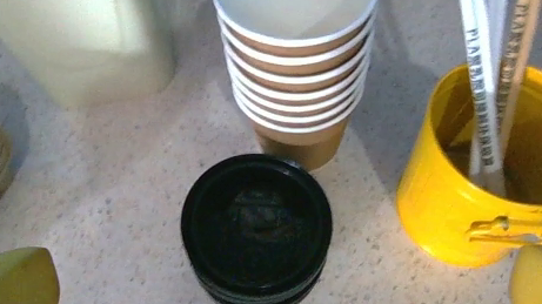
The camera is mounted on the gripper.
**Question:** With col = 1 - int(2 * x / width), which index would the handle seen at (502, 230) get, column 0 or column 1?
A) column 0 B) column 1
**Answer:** A

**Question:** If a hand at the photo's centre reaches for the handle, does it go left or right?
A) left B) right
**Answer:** B

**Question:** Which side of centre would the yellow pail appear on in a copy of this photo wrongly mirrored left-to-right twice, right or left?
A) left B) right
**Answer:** B

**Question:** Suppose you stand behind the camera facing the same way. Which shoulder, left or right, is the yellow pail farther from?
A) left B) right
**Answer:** A

